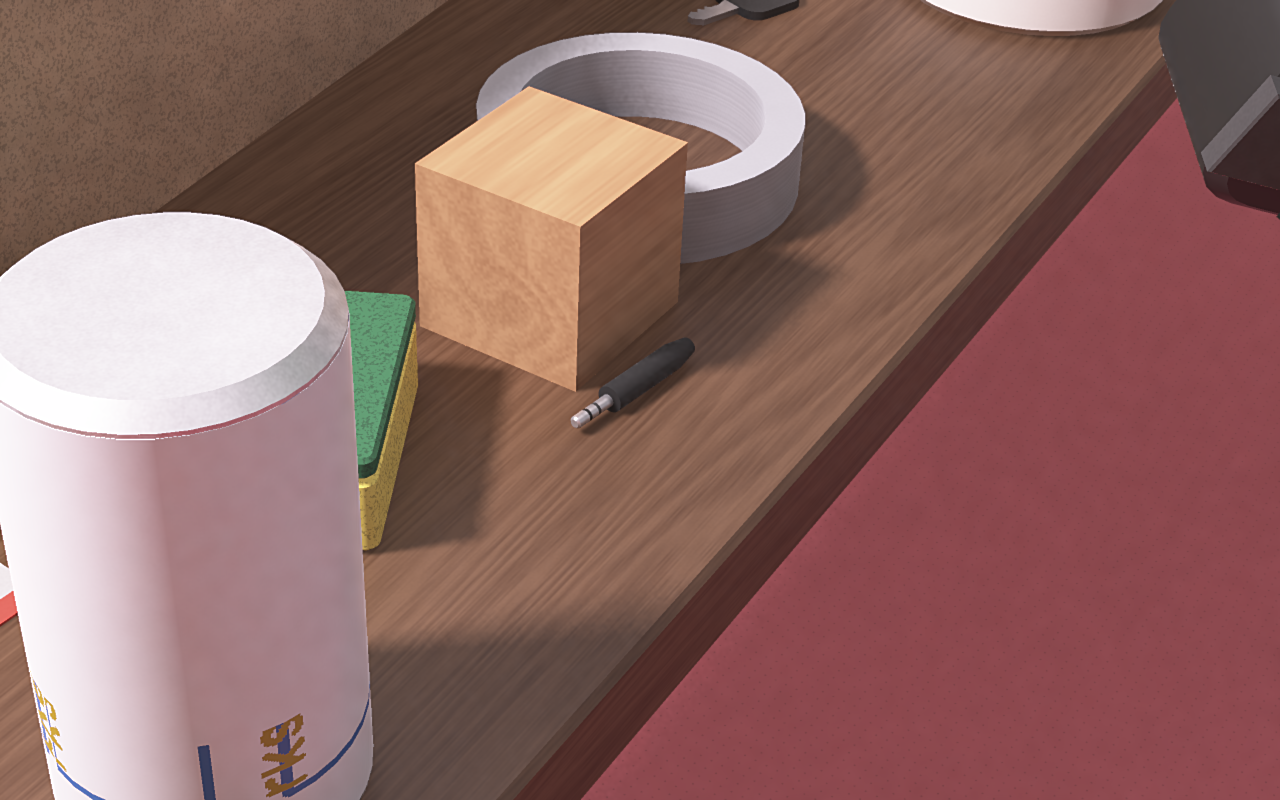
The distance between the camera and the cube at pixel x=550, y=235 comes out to 20.5 inches.
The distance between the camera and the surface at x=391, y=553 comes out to 19.3 inches.
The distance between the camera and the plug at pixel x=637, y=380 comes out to 21.2 inches.
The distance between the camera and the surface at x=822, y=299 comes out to 23.0 inches.
